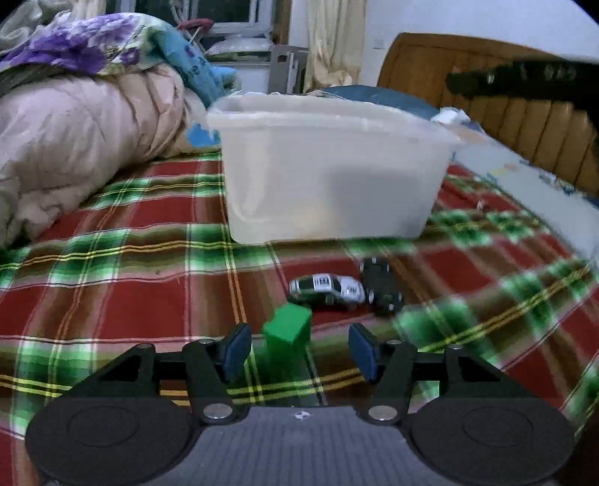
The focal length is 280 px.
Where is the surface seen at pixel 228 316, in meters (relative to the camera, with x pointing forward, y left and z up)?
(0.215, 0.056, -0.041)

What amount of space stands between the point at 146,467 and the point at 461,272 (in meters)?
0.334

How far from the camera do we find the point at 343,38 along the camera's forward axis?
5.286ft

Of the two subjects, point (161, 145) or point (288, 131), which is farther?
point (161, 145)

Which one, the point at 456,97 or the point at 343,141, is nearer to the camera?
the point at 343,141

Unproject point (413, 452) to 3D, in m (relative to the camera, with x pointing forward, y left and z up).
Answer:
(0.045, -0.024, -0.039)

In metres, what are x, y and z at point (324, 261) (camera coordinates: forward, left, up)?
(0.279, -0.025, 0.003)

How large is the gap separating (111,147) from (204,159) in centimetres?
19.1

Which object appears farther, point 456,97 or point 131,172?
point 456,97

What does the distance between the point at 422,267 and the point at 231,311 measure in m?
0.206

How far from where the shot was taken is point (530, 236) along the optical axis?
1.286 ft

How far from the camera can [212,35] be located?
1804 millimetres

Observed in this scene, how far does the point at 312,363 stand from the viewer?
19.2cm

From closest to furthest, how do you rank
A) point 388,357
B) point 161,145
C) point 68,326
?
1. point 388,357
2. point 68,326
3. point 161,145

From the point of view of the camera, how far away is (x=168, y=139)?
0.462m

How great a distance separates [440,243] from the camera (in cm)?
33.3

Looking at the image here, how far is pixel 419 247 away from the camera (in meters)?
0.319

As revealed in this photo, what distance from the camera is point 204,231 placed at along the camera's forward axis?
304 millimetres

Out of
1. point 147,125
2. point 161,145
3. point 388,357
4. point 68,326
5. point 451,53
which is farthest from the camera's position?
point 451,53

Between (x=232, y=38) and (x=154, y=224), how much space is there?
2.425 meters

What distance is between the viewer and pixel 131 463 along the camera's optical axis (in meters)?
0.037

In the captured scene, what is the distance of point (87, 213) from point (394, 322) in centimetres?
42.5

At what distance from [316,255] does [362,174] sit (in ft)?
0.315
